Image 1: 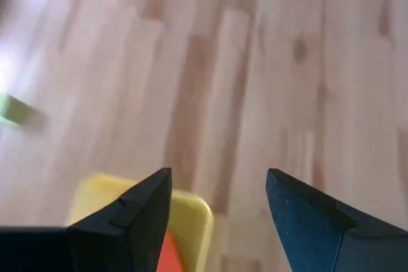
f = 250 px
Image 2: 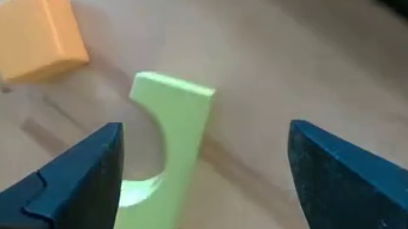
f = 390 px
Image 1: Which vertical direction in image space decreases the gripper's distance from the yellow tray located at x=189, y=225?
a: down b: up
a
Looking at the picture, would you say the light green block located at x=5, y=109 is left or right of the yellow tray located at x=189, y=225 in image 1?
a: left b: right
a
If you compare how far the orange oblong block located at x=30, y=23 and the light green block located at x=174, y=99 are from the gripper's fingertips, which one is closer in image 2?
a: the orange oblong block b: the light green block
b
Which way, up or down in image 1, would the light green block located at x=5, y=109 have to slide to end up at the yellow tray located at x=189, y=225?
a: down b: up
a
